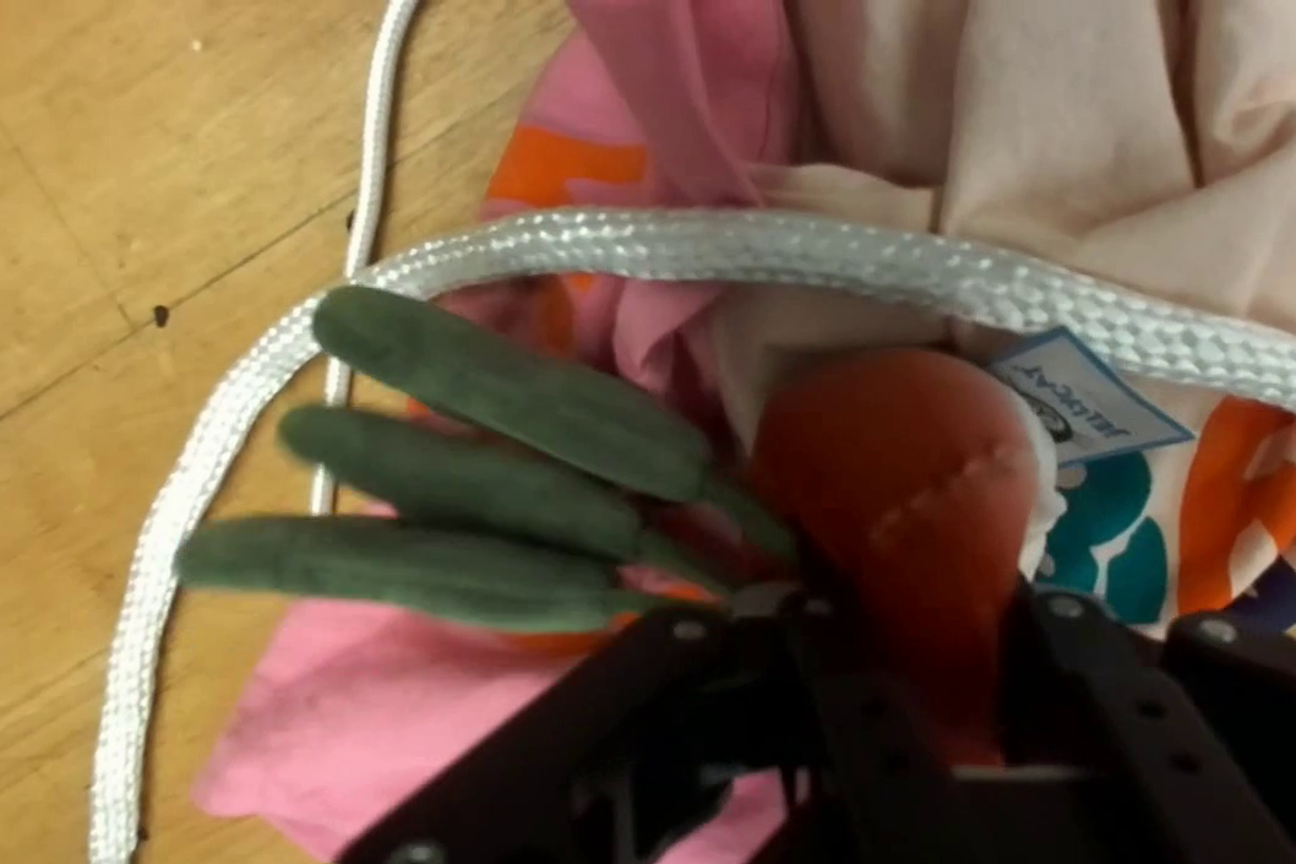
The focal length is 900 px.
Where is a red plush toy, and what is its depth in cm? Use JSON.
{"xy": [900, 447], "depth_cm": 13.6}
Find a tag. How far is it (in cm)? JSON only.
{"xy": [1078, 405], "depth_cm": 16.4}
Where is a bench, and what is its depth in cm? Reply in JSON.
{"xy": [63, 244], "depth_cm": 26.6}
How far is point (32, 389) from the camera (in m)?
0.278
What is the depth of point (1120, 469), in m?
0.176
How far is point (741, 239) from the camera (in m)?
0.159
